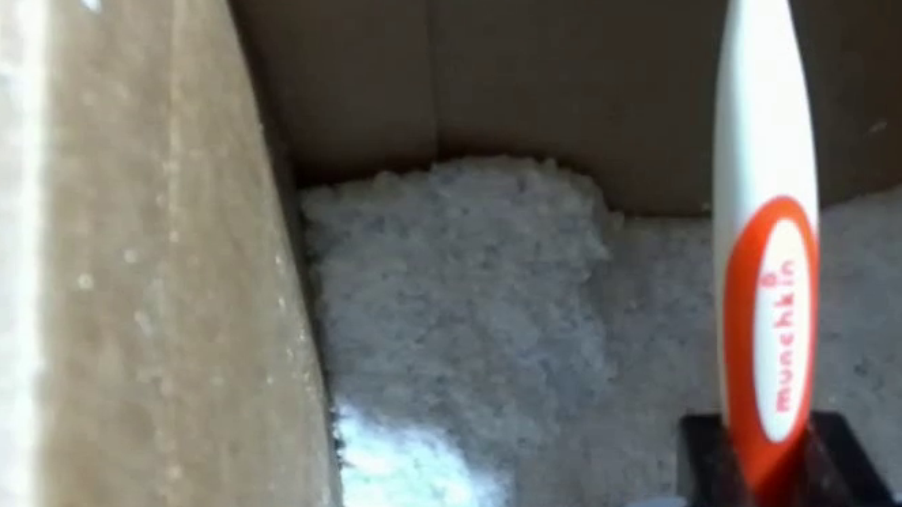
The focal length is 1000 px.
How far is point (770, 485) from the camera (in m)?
0.156
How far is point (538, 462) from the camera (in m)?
0.254
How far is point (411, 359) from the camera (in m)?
0.222
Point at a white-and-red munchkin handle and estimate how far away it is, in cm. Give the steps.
Position in the image: (765, 154)
Opposite edges: (716, 267), (818, 267)
Apparent size = 818 − 716 = 102 px
Real size ≈ 1.5 cm
Distance = focal length × real size / apparent size = 1000 × 1.5 / 102 = 14.7 cm
